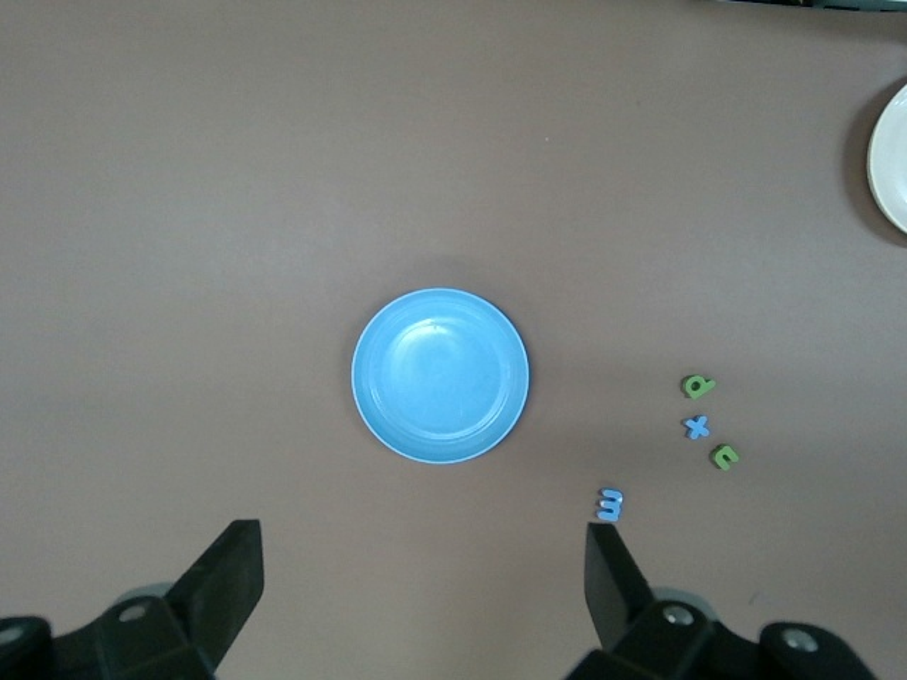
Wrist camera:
| the blue plate - width (cm) | 19.9 |
| camera range to the blue plate (cm) | 63.8 |
